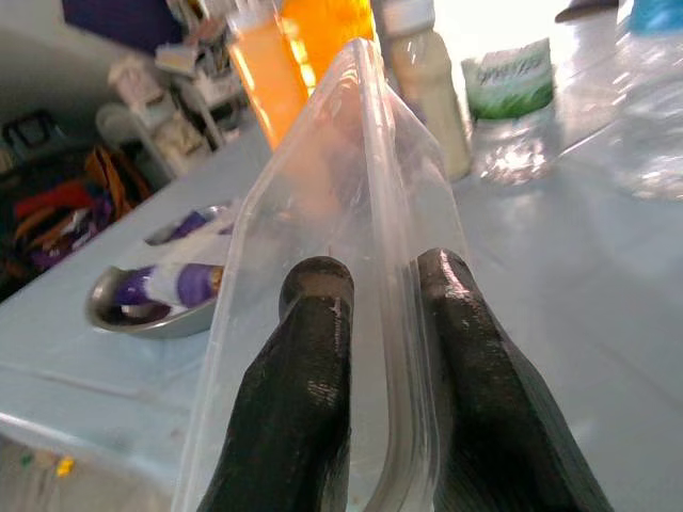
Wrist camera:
Operator: Not the pixel distance, the real one: how far is pixel (97,412) from pixel (517,129)? I need it in cm. Use a full sentence.
Robot: The distance separating pixel (97,412) and pixel (517,129) is roughly 37cm.
Operator: Distance of pixel (511,82) from the lens? I need it in cm. Use a full sentence.
Robot: Pixel (511,82) lies at roughly 31cm from the camera.
Operator: Please compute the straight-line distance between pixel (511,82) and pixel (636,348). I need it in cm. Use a full sentence.
Robot: Taking depth into account, pixel (511,82) and pixel (636,348) are 20cm apart.
Operator: Camera distance of pixel (402,67)? I need it in cm. Use a full sentence.
Robot: The depth of pixel (402,67) is 31cm.
Operator: Is it more than 20cm from the camera to pixel (393,393)? True or false?
Robot: False
